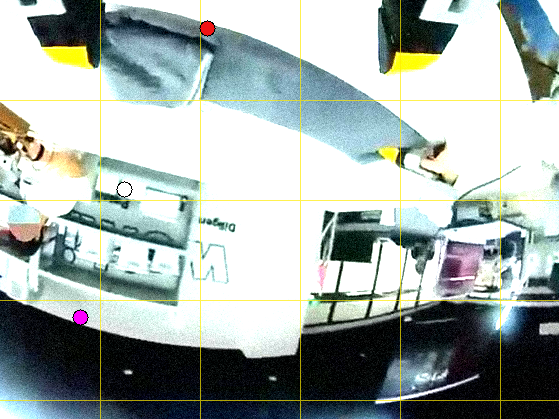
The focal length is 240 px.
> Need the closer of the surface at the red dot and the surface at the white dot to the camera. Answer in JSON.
{"result": "surface at the red dot"}
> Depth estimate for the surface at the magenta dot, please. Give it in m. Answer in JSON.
{"result_m": 2.06}
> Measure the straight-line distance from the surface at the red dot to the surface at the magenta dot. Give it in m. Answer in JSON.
{"result_m": 3.37}
